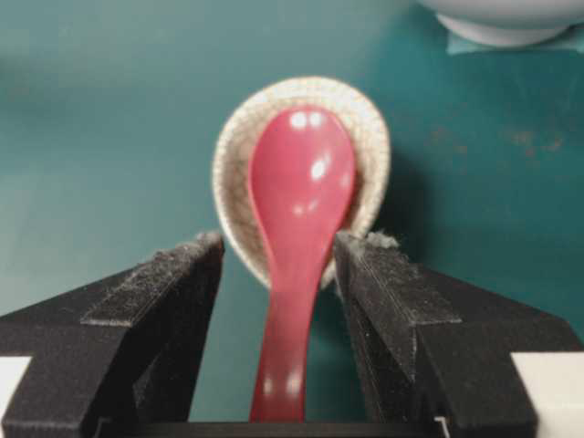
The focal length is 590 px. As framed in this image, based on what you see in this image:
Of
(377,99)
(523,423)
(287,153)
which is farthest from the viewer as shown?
(377,99)

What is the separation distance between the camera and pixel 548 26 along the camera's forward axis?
23.0cm

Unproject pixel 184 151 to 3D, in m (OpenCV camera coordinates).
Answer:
(-0.044, -0.032, 0.254)

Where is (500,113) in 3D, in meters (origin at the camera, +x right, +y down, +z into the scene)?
(0.086, -0.046, 0.242)

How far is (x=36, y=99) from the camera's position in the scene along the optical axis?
28.5 centimetres

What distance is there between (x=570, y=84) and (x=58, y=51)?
243 millimetres

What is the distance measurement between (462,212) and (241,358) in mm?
96

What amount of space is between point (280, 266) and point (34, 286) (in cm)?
10.7

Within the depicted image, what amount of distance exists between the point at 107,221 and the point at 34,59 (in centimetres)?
11.8

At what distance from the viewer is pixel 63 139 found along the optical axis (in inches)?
10.57

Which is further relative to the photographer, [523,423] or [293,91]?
[293,91]

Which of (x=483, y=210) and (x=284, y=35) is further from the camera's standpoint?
(x=284, y=35)

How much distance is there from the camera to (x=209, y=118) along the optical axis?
0.263 m

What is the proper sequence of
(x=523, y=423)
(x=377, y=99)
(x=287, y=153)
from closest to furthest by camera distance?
(x=523, y=423)
(x=287, y=153)
(x=377, y=99)

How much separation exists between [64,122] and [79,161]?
1.07 inches

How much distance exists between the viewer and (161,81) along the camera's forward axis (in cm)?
28.0

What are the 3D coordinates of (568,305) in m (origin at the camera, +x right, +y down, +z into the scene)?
(0.092, 0.025, 0.194)

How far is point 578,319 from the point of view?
0.190 metres

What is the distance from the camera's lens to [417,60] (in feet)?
0.867

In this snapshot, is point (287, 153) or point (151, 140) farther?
point (151, 140)

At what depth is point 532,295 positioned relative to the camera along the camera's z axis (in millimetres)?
197

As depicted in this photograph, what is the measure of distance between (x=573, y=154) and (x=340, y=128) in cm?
9.2

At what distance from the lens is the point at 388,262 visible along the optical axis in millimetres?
129
